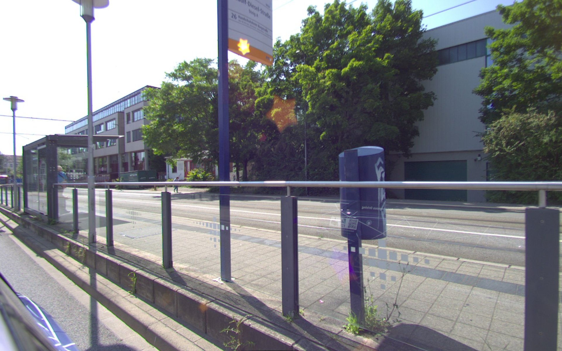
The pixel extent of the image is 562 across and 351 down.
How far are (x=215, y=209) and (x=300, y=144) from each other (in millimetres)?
10283

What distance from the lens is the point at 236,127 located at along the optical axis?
25.3 m

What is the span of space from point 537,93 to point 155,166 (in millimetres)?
46047

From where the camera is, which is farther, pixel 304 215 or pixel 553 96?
pixel 553 96

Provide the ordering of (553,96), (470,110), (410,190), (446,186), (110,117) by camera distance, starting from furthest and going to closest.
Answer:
(110,117) → (410,190) → (446,186) → (470,110) → (553,96)

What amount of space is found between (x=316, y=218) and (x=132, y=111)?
180 ft

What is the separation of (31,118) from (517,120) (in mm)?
37491

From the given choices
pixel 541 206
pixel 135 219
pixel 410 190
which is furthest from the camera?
pixel 410 190

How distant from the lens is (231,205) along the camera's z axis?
1305 cm

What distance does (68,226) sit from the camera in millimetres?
6869

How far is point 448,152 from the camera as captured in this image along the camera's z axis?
64.3 ft

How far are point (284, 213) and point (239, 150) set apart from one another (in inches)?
651

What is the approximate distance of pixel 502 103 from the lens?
45.2 ft

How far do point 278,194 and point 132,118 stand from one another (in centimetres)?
4484

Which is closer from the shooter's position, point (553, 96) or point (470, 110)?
point (553, 96)

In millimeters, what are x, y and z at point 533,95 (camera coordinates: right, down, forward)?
(13234, -3967, 15025)

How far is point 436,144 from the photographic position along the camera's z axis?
1994cm

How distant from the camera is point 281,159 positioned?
20.9 meters

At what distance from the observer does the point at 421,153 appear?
68.1 feet

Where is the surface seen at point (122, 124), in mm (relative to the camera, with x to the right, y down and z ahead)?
(-31880, -9970, 60288)

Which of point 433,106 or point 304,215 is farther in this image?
point 433,106

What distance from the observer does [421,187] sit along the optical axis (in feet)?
68.8

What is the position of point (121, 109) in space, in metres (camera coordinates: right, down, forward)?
(-34.16, -14.01, 64.35)
